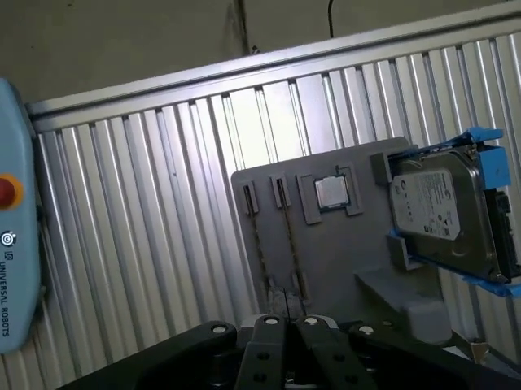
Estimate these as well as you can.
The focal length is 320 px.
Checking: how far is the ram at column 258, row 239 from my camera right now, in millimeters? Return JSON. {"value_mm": 365}
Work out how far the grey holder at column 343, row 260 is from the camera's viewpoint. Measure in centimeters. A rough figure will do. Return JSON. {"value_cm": 37}
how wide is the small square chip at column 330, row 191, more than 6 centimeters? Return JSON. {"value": false}
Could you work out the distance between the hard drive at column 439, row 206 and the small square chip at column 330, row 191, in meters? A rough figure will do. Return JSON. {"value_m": 0.11}
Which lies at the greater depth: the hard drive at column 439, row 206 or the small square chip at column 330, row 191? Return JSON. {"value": "small square chip"}
